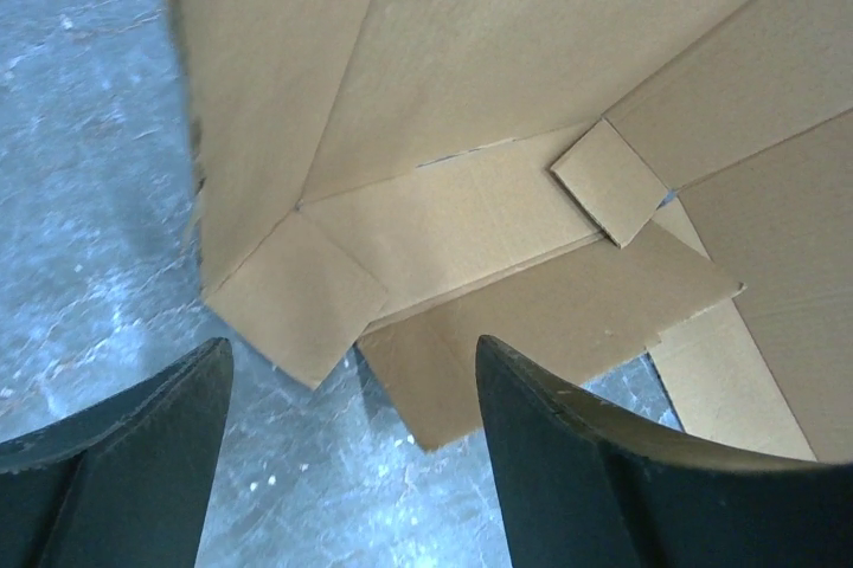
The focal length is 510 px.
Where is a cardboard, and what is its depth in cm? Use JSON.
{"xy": [603, 172], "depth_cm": 26.4}
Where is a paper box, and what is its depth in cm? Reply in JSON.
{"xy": [446, 144], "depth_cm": 22.8}
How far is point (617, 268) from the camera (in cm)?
25.3
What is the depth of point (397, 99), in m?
0.167
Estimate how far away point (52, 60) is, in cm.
20.8
